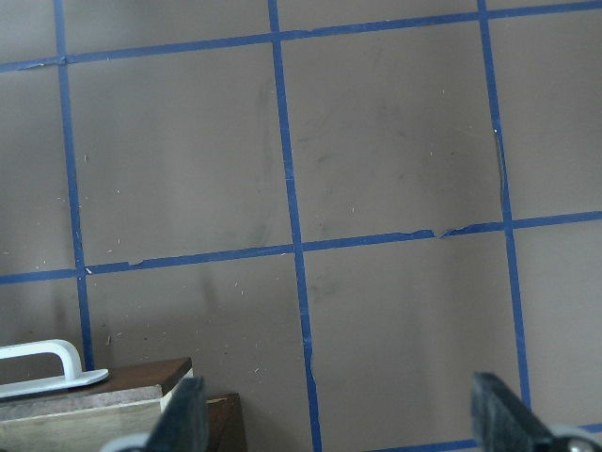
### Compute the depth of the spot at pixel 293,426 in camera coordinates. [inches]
about 19 in

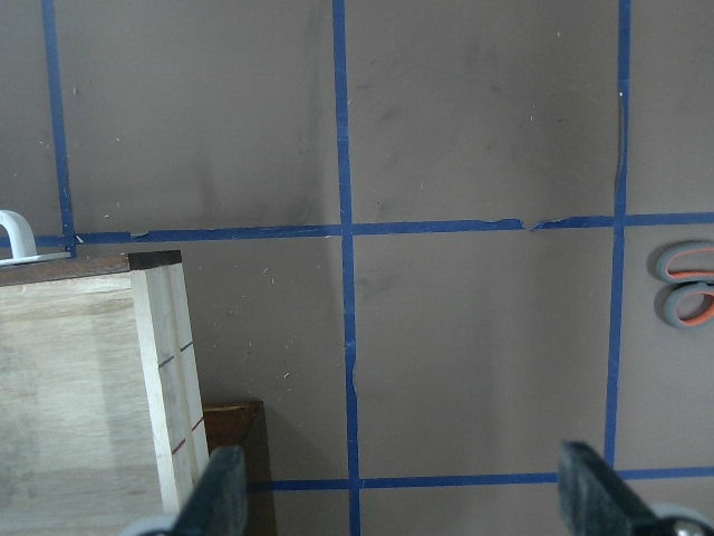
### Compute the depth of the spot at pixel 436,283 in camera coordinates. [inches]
about 18 in

